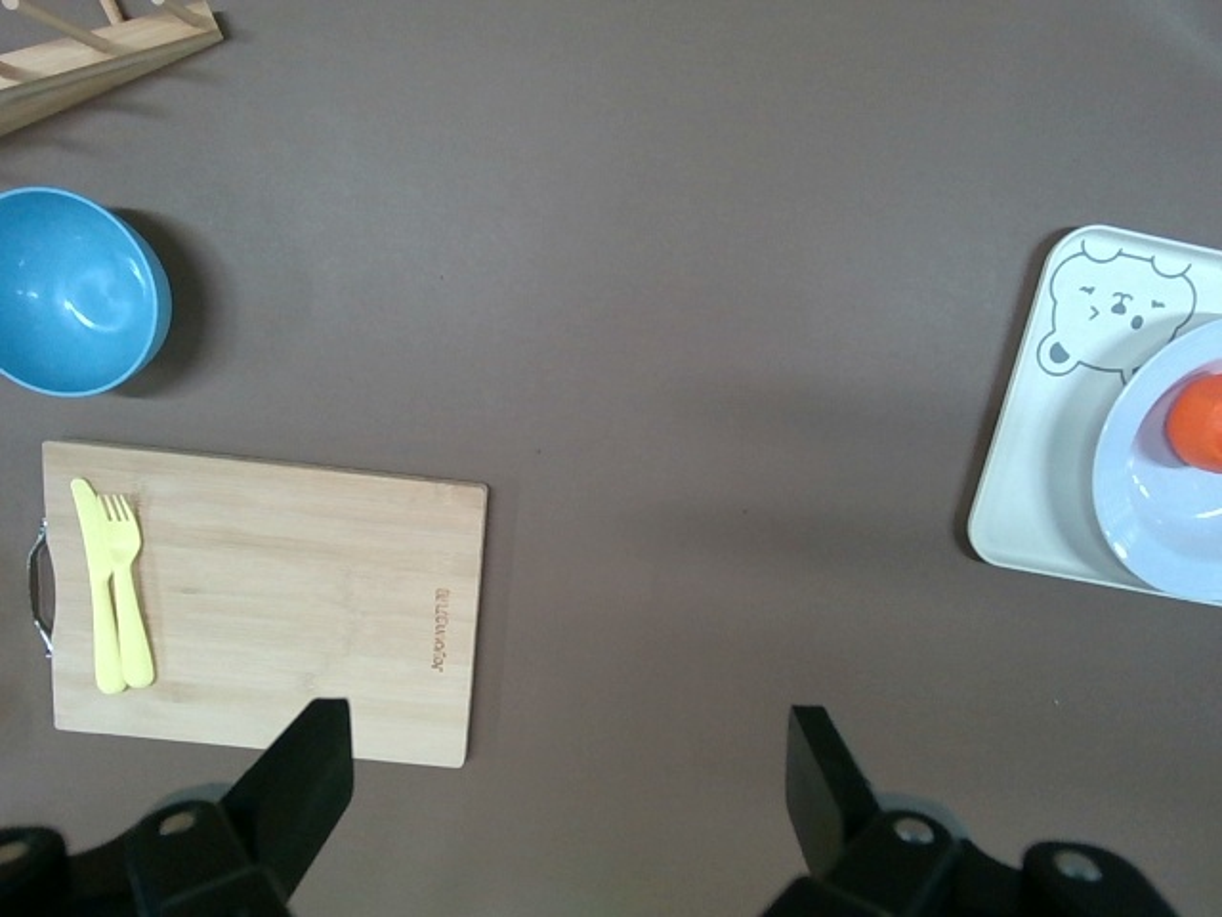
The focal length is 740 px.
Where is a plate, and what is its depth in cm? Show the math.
Position in the image: (1156, 505)
Edge pixels: (1157, 352), (1157, 589)
Size in pixels = 589 - 352 = 237 px
Physical size: about 19.0 cm
Distance from the camera = focal length * physical size / size in pixels = 740 * 19.0 / 237 = 59.3 cm
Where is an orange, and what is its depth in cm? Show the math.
Position in the image: (1194, 419)
Edge pixels: (1193, 381), (1193, 465)
Size in pixels = 465 - 381 = 84 px
Physical size: about 6.3 cm
Distance from the camera = focal length * physical size / size in pixels = 740 * 6.3 / 84 = 55.5 cm
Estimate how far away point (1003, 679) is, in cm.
61.8
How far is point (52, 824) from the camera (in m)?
0.62
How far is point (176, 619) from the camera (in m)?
0.57
